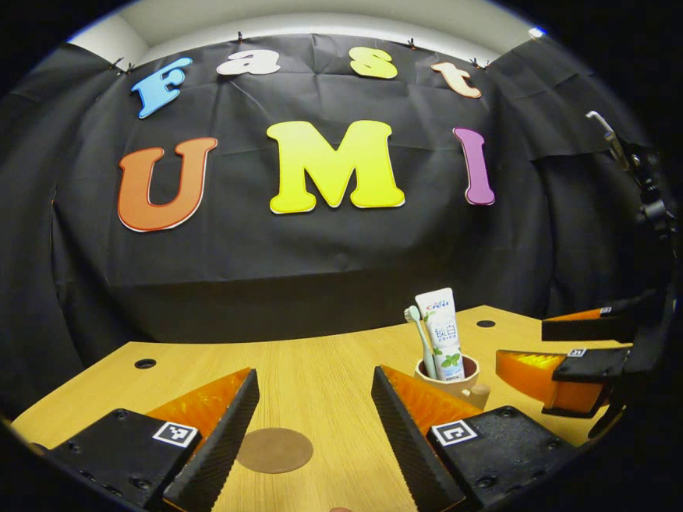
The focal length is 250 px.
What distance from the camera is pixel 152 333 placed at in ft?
1.572

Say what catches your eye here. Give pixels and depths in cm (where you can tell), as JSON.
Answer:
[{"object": "coaster", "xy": [274, 450], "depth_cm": 19.2}, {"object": "cup", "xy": [451, 377]}]

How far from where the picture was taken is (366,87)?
0.641m

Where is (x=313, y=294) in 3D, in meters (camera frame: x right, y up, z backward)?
(-0.067, -0.105, -0.583)

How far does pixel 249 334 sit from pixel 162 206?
422 millimetres

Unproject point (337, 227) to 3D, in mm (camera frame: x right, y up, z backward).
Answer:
(-10, 77, -598)

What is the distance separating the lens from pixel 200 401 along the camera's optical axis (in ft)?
0.279

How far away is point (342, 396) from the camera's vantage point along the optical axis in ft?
1.064

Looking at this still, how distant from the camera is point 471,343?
0.460 metres

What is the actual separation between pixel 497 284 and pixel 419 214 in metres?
0.390

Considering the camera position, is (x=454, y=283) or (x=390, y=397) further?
(x=454, y=283)

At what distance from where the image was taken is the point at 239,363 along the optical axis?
430 mm

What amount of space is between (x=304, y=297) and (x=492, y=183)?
2.416 feet

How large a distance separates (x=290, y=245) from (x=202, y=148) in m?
0.382

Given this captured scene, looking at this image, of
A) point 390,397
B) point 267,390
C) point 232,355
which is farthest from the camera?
point 232,355

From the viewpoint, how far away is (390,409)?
0.101m

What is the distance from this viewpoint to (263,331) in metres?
0.557

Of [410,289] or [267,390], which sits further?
[410,289]
